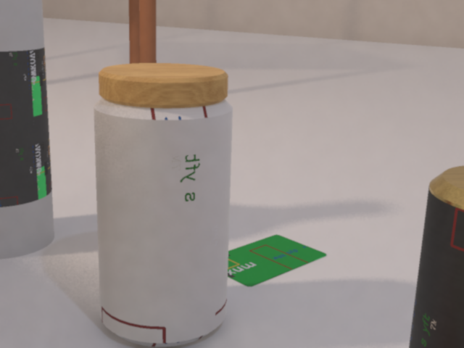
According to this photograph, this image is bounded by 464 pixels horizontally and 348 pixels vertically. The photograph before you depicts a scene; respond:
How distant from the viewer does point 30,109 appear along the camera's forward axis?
0.45 m

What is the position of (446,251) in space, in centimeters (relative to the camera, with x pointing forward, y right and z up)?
(21.0, 7.2, -2.6)

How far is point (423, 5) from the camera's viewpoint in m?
2.53

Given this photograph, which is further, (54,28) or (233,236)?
(54,28)

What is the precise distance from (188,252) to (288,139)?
54.3 cm

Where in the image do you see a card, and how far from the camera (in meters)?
(268, 259), 0.473 meters

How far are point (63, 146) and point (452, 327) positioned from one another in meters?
0.65

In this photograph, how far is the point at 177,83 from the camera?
31.2 centimetres

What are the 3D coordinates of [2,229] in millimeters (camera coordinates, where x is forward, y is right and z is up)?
(456, -166, -40)

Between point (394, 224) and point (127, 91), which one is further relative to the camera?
point (394, 224)

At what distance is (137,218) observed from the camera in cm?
32.9

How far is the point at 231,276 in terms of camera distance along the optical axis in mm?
444

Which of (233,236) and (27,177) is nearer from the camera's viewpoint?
(27,177)

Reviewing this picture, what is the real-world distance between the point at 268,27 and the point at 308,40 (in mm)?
374

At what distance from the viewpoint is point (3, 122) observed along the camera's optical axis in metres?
0.44

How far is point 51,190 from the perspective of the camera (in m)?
0.49

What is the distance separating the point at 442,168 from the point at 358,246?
287 mm

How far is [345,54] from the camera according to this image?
2.11 metres
